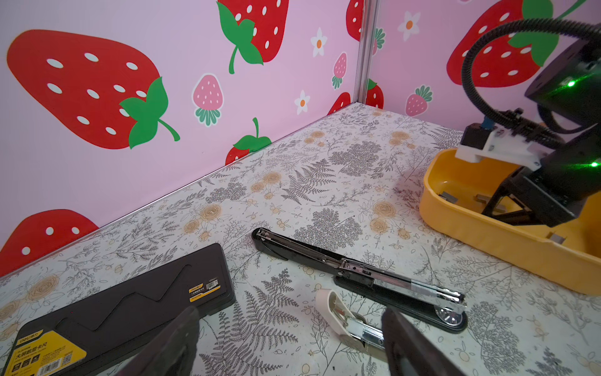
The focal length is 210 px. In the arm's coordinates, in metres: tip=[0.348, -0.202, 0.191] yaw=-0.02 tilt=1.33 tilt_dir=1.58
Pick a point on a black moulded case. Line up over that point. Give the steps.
Black moulded case: at (130, 302)
Going straight down, the gripper lands: below the picture
Error right in the picture: about -0.225 m
Error up in the picture: about 0.087 m
Picture right, in the arm's axes = (cos(yaw), sin(yaw)) = (cos(-0.02), sin(-0.02)) = (1.000, -0.020)
Picture up, in the arm's axes = (-sin(yaw), cos(yaw)) = (0.020, 1.000)
Move = error right * picture right + error up * picture up = -0.225 * (1.000, -0.020) + 0.087 * (0.020, 1.000) = (-0.223, 0.091) m
Goal = tip + move = (0.348, -0.202) + (-0.223, 0.091) = (0.125, -0.111) m
Distance to move = sqrt((-0.223)^2 + 0.091^2) = 0.241 m
Already lined up (within 0.02 m)? 0.241 >= 0.02, so no
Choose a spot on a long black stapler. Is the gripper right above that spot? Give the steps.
Long black stapler: at (357, 276)
Going straight down, the gripper lands: below the picture
Error right in the picture: about 0.069 m
Error up in the picture: about 0.103 m
Picture right, in the arm's axes = (cos(yaw), sin(yaw)) = (cos(-0.02), sin(-0.02)) = (1.000, -0.020)
Picture up, in the arm's axes = (-sin(yaw), cos(yaw)) = (0.020, 1.000)
Move = error right * picture right + error up * picture up = 0.069 * (1.000, -0.020) + 0.103 * (0.020, 1.000) = (0.071, 0.102) m
Goal = tip + move = (0.348, -0.202) + (0.071, 0.102) = (0.419, -0.100) m
Distance to move = sqrt(0.071^2 + 0.102^2) = 0.124 m
Lined up (within 0.02 m)? 0.124 >= 0.02, so no
